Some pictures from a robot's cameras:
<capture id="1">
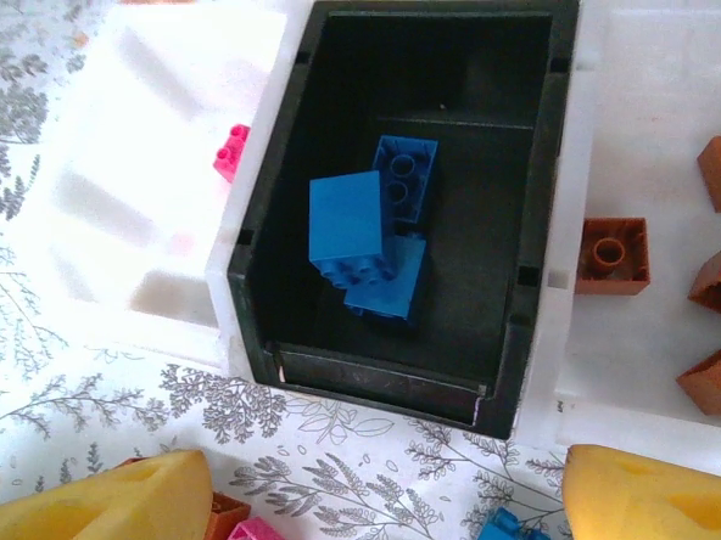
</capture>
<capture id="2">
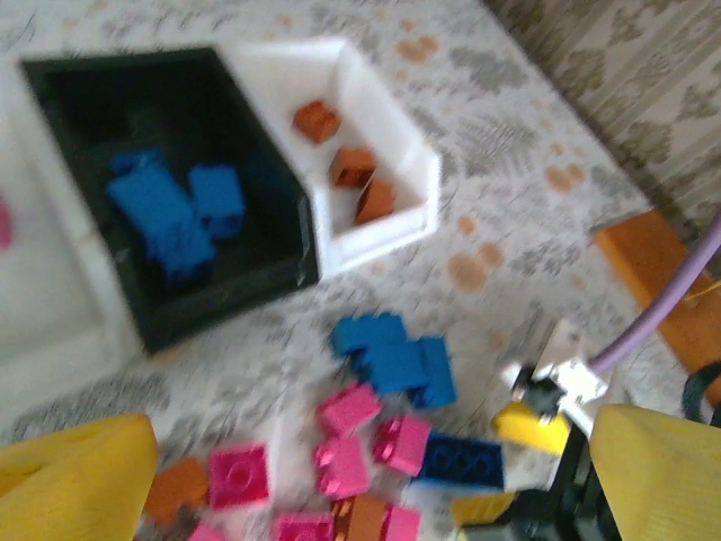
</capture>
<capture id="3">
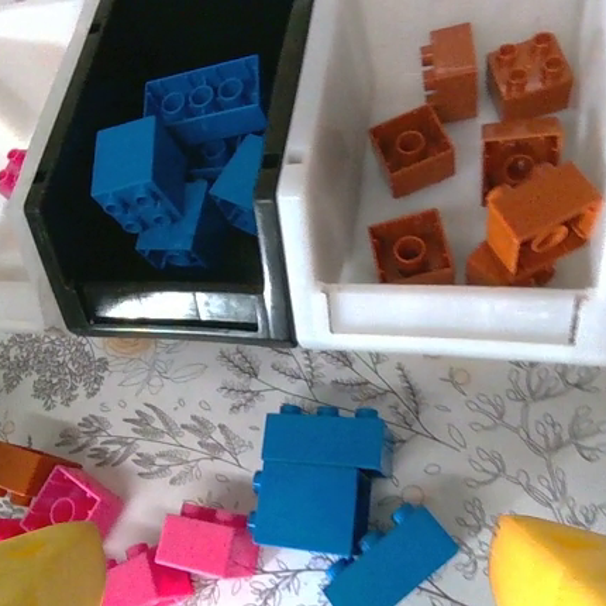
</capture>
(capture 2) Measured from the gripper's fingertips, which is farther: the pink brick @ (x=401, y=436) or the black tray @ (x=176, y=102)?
the black tray
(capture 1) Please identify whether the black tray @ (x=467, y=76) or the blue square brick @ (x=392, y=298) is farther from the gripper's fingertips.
the black tray
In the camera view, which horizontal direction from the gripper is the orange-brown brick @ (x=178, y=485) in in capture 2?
left
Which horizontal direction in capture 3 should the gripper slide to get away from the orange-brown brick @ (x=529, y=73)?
left
